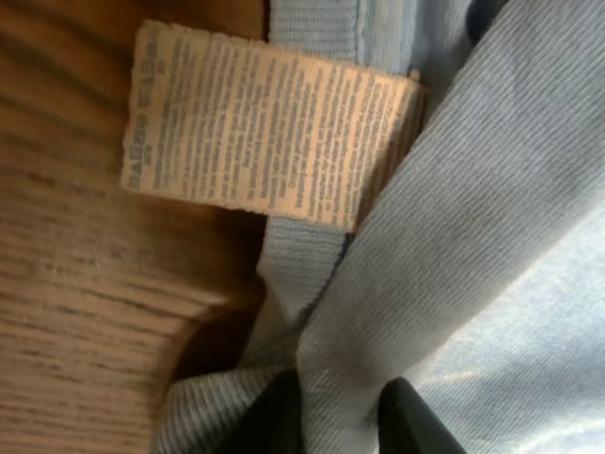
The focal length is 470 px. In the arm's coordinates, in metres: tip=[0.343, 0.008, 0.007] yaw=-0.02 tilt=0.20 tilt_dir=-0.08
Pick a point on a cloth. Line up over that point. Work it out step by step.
Cloth: at (567, 278)
Spot straight below the gripper: (338, 386)
Error right in the picture ≈ 0.059 m
Error up in the picture ≈ 0.011 m
Picture right, in the arm's axes = (cos(yaw), sin(yaw)) = (cos(-0.02), sin(-0.02)) = (1.000, -0.020)
Picture up, in the arm's axes = (-sin(yaw), cos(yaw)) = (0.020, 1.000)
Move = error right · picture right + error up · picture up = 0.059 · (1.000, -0.020) + 0.011 · (0.020, 1.000) = (0.059, 0.010) m
Target = tip + move = (0.343, 0.008) + (0.059, 0.010) = (0.402, 0.018) m
Length of the move = √(0.059² + 0.010²) = 0.060 m
Lined up before moving (within 0.02 m)? 0.060 ≥ 0.02, so no
